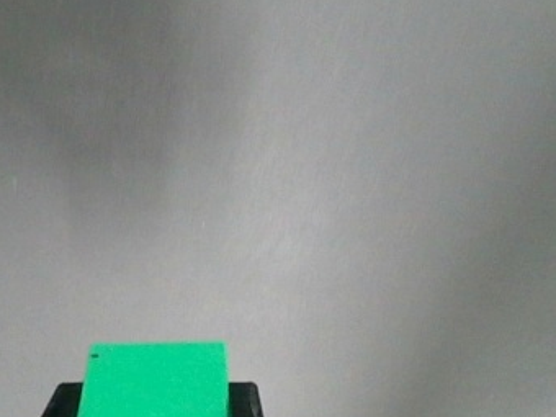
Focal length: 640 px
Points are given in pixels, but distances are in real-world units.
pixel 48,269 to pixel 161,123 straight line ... 11 cm.
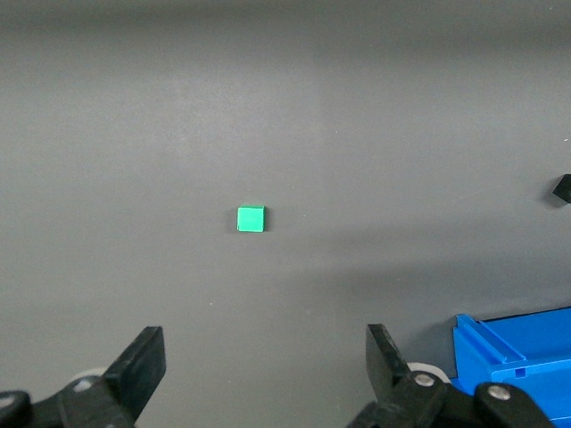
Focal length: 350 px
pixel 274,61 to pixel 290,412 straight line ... 57 cm.
